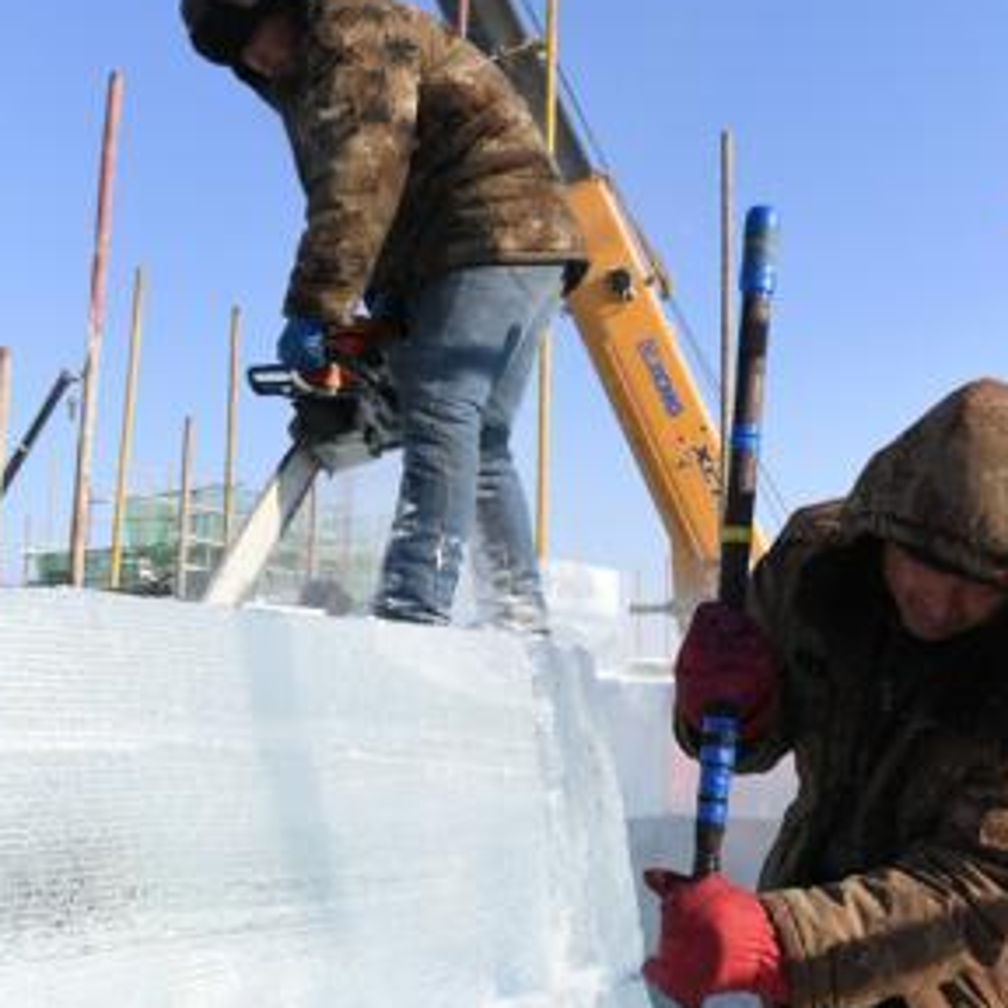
Find the depth of the worker in hooded coat at <922, 876>. Answer in m. Digits only.
Answer: 2.48
Compute the depth of the red glove at <712, 943> in camera coordinates. Answer in m. Digits only.
Answer: 2.33
